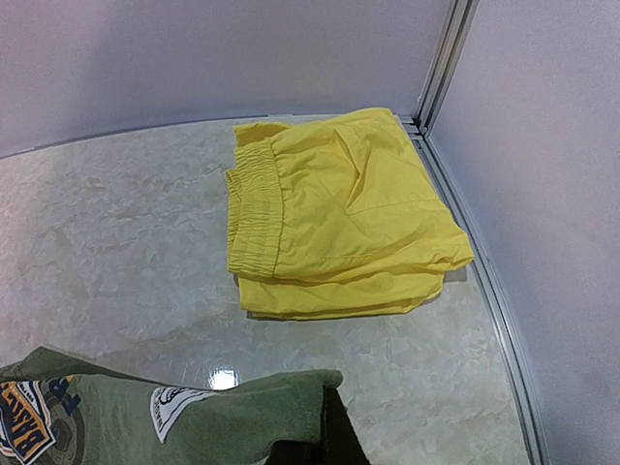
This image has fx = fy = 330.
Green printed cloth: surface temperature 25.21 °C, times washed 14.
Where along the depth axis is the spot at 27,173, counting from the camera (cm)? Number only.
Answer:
42.9
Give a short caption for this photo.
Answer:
Folded yellow garment in a corner
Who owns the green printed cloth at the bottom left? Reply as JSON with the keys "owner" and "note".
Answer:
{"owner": null, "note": "The photo can't show who owns the cloth."}
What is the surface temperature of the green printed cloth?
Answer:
25.21 °C
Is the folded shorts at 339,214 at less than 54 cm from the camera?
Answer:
Yes
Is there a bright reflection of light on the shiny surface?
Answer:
Yes, there is.
